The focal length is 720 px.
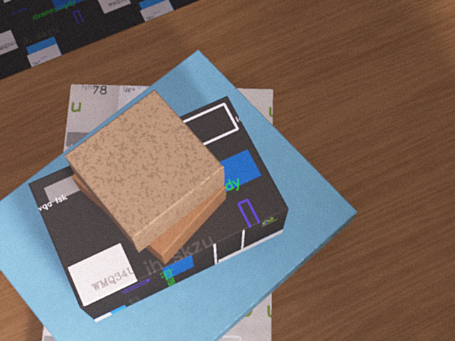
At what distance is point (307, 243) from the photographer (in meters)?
0.490

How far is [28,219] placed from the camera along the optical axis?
0.496m

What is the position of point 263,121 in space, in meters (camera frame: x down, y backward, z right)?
(-0.036, -0.522, 0.026)

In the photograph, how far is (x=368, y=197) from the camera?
54.6 cm

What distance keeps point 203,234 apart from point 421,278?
0.610 feet

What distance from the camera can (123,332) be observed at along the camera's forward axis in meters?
0.470

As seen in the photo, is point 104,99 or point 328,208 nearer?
point 328,208

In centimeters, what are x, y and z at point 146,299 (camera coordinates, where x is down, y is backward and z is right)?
(8.6, -47.7, -5.4)

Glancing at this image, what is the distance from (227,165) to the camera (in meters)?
0.448

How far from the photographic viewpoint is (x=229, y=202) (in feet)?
1.444

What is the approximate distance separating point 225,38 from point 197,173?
0.769 feet

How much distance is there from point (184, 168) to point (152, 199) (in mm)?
24

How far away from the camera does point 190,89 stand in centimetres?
53.1

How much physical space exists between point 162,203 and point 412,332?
0.233m

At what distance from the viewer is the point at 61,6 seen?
162.9 cm

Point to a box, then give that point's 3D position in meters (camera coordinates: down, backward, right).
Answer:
(146, 170), at (0.000, -0.387, -0.044)

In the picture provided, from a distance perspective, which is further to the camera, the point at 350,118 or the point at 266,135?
the point at 350,118

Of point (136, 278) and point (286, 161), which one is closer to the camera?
point (136, 278)
